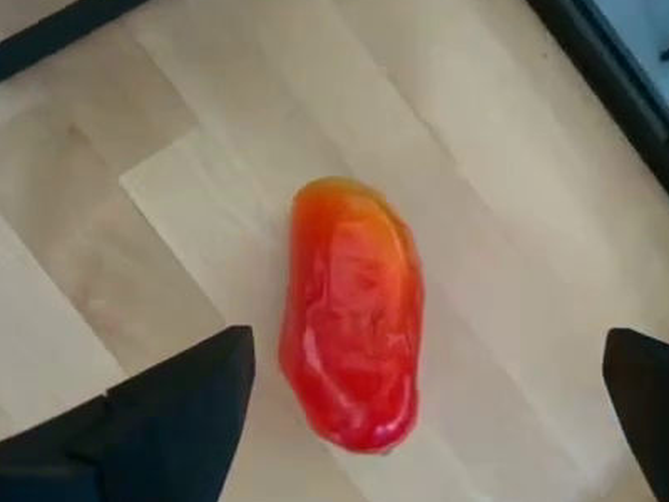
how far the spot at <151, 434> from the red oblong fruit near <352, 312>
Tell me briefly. Estimated: 148 mm.
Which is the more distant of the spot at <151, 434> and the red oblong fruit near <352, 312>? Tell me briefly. The red oblong fruit near <352, 312> is farther.
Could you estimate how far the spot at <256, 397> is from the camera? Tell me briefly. The spot at <256, 397> sits about 256 mm away.
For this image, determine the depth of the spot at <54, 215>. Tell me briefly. Depth: 254 mm.
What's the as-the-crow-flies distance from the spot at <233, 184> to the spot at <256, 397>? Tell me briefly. roughly 101 mm
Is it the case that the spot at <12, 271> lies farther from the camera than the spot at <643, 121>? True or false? false
